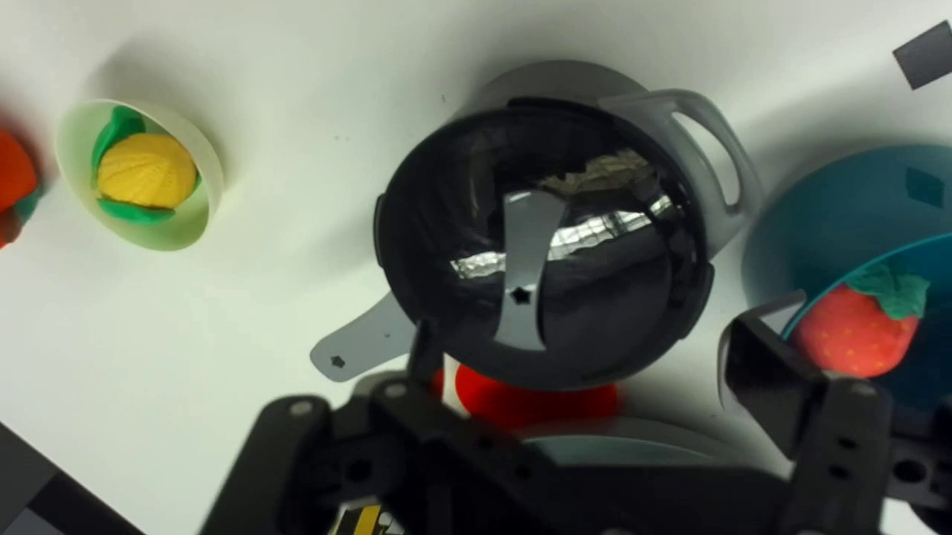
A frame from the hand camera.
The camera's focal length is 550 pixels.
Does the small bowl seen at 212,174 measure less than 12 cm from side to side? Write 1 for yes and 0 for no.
1
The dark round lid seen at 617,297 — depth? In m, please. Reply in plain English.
Looking through the camera, the dark round lid seen at 617,297 is about 0.179 m away.
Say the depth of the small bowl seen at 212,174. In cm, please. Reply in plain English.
The distance from the camera to the small bowl seen at 212,174 is 27.1 cm.
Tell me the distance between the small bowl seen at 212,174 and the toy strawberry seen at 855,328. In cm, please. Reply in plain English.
Going straight from the small bowl seen at 212,174 to the toy strawberry seen at 855,328 covers 29.4 cm.
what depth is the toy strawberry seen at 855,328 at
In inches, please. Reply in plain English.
The distance from the camera to the toy strawberry seen at 855,328 is 8.4 in.
